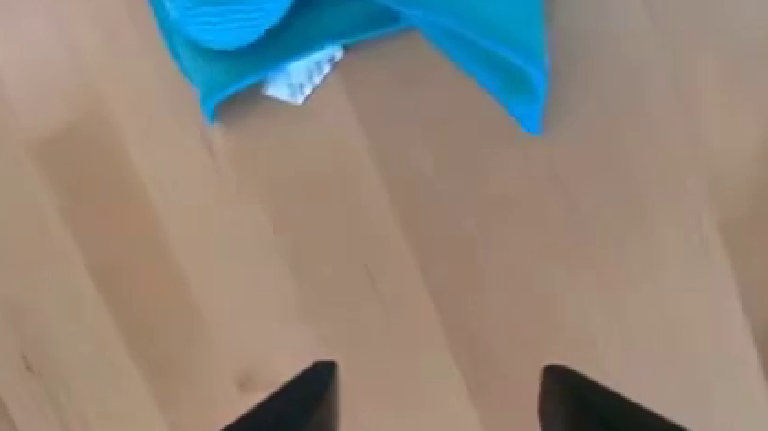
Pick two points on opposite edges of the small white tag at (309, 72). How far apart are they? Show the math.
True size ~ 3.1 cm
Edge pixels: (272, 98), (344, 50)
Size in pixels = sqrt((344 - 272)**2 + (98 - 50)**2) = 87 px
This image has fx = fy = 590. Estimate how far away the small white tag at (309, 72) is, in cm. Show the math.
Distance = focal length * true size / size in pixels = 590 * 3.1 / 87 = 21.0 cm
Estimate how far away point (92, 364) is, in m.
0.272
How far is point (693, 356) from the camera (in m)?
0.189
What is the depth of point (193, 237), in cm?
23.4
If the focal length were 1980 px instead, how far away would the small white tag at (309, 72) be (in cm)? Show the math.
Distance = focal length * true size / size in pixels = 1980 * 3.1 / 87 = 70.6 cm
